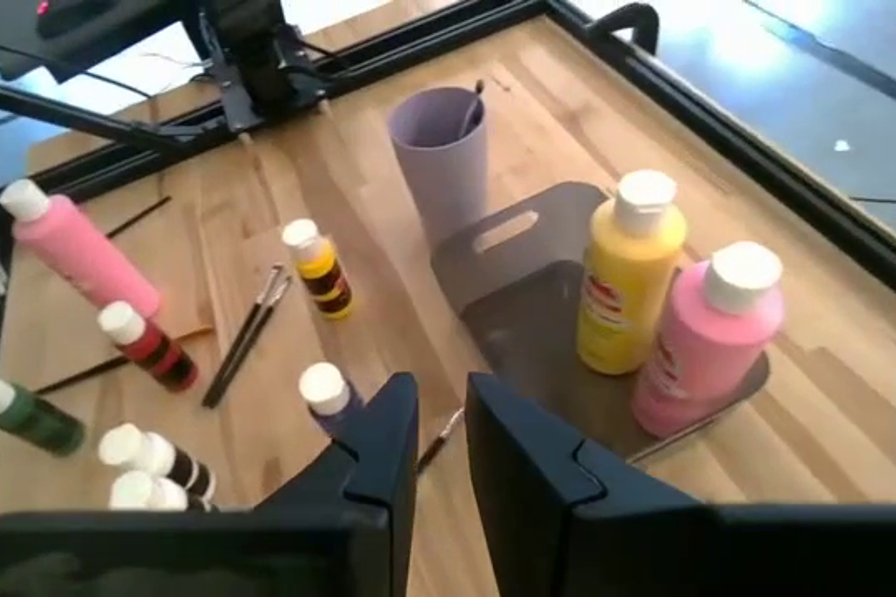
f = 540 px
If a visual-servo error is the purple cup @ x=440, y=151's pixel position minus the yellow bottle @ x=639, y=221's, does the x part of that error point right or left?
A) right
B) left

B

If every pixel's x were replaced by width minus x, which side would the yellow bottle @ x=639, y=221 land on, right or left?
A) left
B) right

A

